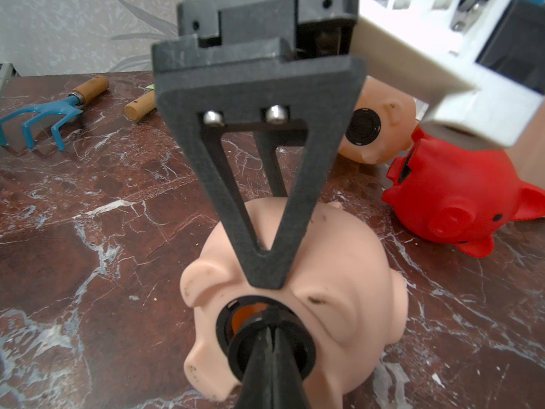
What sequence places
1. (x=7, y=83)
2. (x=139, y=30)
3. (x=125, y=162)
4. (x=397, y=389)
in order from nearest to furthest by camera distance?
(x=397, y=389)
(x=125, y=162)
(x=7, y=83)
(x=139, y=30)

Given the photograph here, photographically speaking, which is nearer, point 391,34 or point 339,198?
point 391,34

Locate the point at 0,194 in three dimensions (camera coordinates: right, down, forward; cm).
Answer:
(-27.5, -1.0, 22.8)

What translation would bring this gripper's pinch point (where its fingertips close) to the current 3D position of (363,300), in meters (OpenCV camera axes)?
(0.038, -0.014, 0.001)

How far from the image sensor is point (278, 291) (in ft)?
0.315

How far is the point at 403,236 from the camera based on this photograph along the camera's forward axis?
26.1 cm

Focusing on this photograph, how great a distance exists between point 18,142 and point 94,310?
0.265m

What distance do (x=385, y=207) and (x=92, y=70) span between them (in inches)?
25.70

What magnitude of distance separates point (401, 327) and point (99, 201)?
0.282 m

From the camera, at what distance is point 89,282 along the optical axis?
0.181m

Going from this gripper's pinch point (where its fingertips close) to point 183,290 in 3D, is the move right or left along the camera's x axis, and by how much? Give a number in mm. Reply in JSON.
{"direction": "left", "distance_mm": 39}

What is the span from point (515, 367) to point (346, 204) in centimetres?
18.6

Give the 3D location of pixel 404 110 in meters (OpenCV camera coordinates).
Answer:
(0.159, -0.105, 0.278)

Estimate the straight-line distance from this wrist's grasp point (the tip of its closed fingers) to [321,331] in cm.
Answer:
2.1

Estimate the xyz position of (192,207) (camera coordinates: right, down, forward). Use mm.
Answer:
(-87, 3, 249)

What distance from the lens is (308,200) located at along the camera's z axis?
79mm

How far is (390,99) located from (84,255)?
0.352m

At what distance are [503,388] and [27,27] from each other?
2.665ft

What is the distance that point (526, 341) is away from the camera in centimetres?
19.6

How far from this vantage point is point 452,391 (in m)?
0.163

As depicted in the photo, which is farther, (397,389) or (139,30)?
(139,30)

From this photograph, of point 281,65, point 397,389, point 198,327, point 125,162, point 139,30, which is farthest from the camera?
point 139,30

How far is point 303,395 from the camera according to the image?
0.062 meters

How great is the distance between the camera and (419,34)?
91 mm

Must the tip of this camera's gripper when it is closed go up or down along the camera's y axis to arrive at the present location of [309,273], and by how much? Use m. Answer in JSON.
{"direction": "up", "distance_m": 0.025}

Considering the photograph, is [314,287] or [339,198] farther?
[339,198]

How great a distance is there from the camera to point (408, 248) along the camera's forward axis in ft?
0.821
